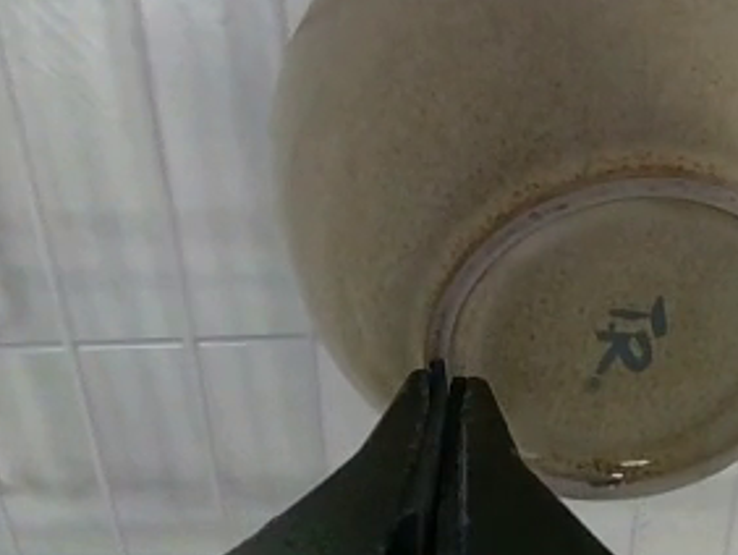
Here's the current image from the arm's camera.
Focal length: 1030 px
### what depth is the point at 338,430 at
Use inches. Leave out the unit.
11.9

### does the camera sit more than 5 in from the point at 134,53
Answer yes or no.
Yes.

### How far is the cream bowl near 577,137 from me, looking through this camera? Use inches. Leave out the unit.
5.4

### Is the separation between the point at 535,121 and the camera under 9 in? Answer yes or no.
Yes.

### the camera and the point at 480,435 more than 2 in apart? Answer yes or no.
Yes.

